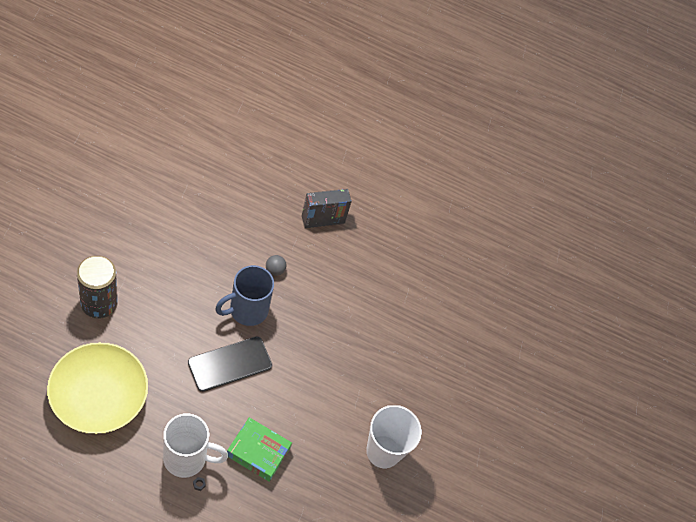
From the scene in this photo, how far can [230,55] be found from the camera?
226.1cm

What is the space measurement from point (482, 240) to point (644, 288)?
1.130 feet

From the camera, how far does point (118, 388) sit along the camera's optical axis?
1840mm

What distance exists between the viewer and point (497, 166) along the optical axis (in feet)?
7.31

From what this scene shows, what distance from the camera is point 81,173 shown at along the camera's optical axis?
2.05 m

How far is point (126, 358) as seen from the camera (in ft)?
6.05

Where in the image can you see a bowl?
(97, 387)

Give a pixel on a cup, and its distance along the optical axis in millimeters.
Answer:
(392, 436), 1870 millimeters

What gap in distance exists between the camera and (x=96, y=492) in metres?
1.75

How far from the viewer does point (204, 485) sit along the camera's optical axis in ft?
5.82

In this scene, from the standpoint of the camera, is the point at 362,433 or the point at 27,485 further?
the point at 362,433

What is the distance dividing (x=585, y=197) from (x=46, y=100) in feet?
3.72

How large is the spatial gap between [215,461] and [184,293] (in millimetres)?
343

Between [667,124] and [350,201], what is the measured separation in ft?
2.69

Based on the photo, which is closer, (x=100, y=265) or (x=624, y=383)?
(x=100, y=265)

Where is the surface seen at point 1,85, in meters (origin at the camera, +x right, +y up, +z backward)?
(-0.702, 0.355, -2.124)

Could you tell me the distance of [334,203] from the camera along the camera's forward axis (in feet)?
6.61

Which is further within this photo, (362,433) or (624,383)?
(624,383)

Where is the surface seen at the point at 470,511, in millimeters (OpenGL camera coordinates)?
(214, -439, -1838)
